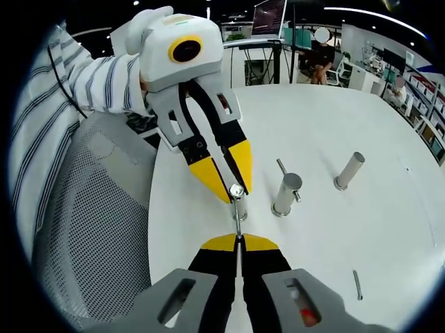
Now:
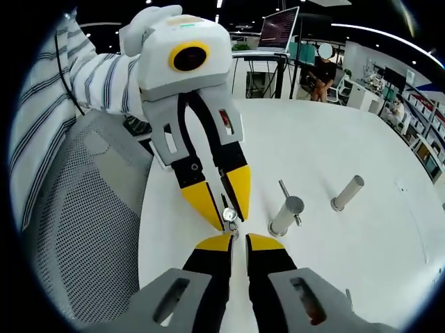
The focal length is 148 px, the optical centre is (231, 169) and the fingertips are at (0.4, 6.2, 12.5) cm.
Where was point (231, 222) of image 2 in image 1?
[238, 198]
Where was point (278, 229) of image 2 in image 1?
[281, 209]
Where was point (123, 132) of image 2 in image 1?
[126, 130]
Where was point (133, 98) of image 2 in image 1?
[135, 94]
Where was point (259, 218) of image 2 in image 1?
[263, 197]
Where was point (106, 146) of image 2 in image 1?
[111, 145]
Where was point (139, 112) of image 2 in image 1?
[141, 107]
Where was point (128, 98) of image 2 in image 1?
[129, 95]
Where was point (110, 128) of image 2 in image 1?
[113, 128]
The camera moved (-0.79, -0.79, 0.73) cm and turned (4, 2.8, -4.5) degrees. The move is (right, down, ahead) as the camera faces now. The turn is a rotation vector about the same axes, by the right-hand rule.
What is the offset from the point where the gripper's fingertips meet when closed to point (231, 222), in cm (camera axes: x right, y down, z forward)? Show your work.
Same point in image 1: (238, 198)
Lens distortion: too large to triangulate
Depth by eye ≈ 12.2 cm
Right of the camera ≈ 0.0 cm
Down from the camera ≈ 4.6 cm
Offset = (right, down, depth) − fingertips = (0.0, 4.6, 12.2) − (0.4, 6.2, 12.5) = (-0.4, -1.6, -0.3) cm
Between the fingers? maybe
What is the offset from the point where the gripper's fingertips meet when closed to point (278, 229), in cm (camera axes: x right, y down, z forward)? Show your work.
Same point in image 1: (281, 209)
Lens distortion: small
With the camera's turn undone = (281, 209) rotated by (-4, -2.8, 4.5) degrees = (270, 223)
Disparity in x = 270 − 278 = -8 px, too small to triangulate
Depth by eye ≈ 15.0 cm
Right of the camera ≈ 5.2 cm
Down from the camera ≈ 6.7 cm
Offset = (right, down, depth) − fingertips = (5.2, 6.7, 15.0) − (0.4, 6.2, 12.5) = (4.8, 0.5, 2.5) cm
Between the fingers? no
